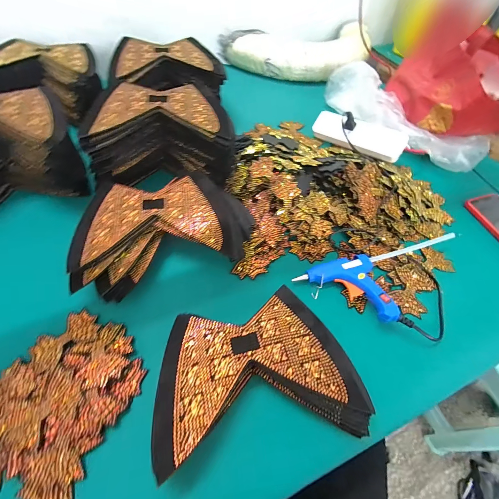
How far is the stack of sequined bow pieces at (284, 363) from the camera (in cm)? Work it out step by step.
Edge pixels: (151, 458), (373, 405)
Actual span ≈ 26.8 cm
Span in the image = √((373 - 151)² + (458 - 405)²) = 228 px
Focal length ≈ 260 px
Distance from the camera = focal length · actual span / span in the image = 260 · 26.8 / 228 = 30.6 cm
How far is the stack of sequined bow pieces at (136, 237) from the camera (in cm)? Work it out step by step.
Edge pixels: (66, 271), (248, 210)
Actual span ≈ 29.1 cm
Span in the image = √((248 - 66)² + (271 - 210)²) = 192 px
Distance from the camera = focal length · actual span / span in the image = 260 · 29.1 / 192 = 39.4 cm
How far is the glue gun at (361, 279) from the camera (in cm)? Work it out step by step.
Edge pixels: (306, 272), (454, 238)
Actual span ≈ 22.8 cm
Span in the image = √((454 - 306)² + (272 - 238)²) = 152 px
Distance from the camera = focal length · actual span / span in the image = 260 · 22.8 / 152 = 39.0 cm
